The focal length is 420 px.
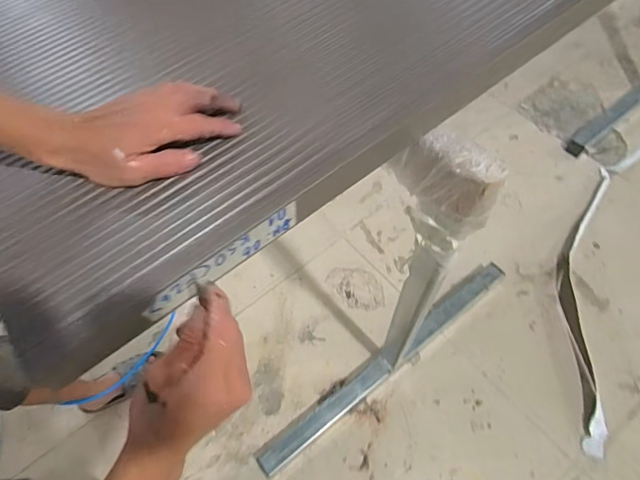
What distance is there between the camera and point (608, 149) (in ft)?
5.11

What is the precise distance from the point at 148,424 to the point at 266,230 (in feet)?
0.57

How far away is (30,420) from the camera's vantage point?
106.8cm

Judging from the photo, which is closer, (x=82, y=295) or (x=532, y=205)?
(x=82, y=295)

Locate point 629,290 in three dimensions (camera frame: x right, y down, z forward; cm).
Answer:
(88.6, 14.6, 126.5)

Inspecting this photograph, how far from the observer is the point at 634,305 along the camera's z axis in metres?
1.24

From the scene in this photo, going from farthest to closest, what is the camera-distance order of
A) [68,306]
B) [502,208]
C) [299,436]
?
[502,208] > [299,436] > [68,306]

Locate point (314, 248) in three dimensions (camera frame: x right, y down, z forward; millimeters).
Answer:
(-19, 28, 1293)

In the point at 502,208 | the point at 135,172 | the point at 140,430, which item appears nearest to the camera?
the point at 140,430

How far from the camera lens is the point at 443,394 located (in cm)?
108.4

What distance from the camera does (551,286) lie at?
1.25 m

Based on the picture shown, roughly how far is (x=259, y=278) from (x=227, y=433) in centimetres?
43.9

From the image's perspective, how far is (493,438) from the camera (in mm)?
1032

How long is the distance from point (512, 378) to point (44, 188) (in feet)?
3.76

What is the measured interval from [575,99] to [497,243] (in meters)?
0.77

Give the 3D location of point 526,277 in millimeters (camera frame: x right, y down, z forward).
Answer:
(598, 111, 1265)

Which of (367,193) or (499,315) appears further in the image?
(367,193)

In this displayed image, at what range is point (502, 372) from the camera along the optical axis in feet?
3.72

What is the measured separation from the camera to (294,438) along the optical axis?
0.97 meters

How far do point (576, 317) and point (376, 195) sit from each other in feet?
2.17

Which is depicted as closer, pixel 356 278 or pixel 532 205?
pixel 356 278

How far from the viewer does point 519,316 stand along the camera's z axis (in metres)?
1.22

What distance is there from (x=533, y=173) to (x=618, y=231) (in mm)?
307
